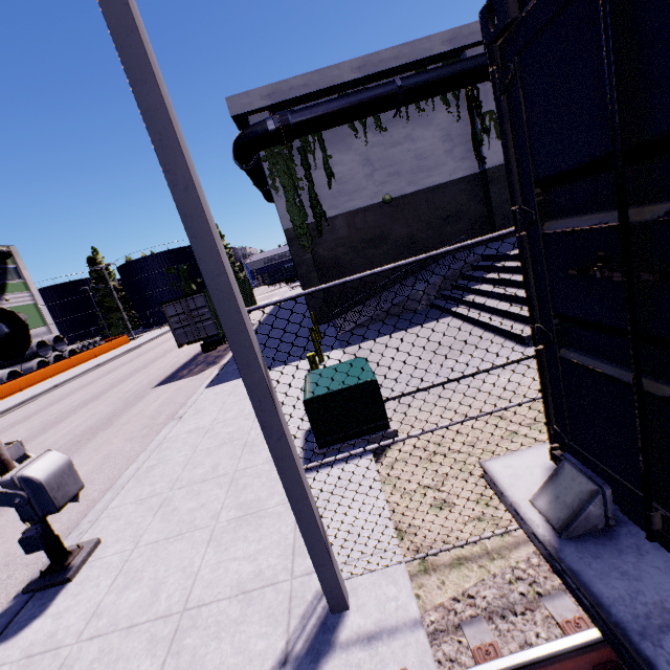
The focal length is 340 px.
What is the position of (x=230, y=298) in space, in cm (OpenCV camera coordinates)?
(-77, -27, 249)

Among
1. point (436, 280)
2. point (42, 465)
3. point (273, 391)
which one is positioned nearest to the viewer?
point (273, 391)

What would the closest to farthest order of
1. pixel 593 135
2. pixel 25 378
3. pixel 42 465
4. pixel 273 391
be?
pixel 593 135
pixel 273 391
pixel 42 465
pixel 25 378

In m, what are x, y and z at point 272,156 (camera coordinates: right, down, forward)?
(-2.83, -8.10, 15.21)

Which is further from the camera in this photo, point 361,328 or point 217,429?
point 361,328

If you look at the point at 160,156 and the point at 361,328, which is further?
the point at 361,328

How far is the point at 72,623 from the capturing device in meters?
3.97

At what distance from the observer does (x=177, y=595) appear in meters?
3.93

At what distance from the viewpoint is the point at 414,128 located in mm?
15773

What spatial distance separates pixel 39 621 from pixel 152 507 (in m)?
1.82

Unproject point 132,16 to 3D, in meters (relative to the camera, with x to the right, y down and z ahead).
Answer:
(-1.26, -1.98, 2.08)

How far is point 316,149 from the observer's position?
1572 centimetres

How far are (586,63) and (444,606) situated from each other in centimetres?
401

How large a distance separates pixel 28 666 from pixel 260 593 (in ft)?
8.51

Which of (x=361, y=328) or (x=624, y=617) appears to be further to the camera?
(x=361, y=328)

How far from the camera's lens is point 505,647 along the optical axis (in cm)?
264

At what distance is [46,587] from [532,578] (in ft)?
20.1

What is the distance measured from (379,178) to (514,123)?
15.8 meters

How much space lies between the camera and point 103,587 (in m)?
4.37

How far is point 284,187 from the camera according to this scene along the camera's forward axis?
15.4 meters

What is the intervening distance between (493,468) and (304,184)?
52.8 ft

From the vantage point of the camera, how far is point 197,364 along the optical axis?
17.9 m

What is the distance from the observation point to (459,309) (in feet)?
38.0
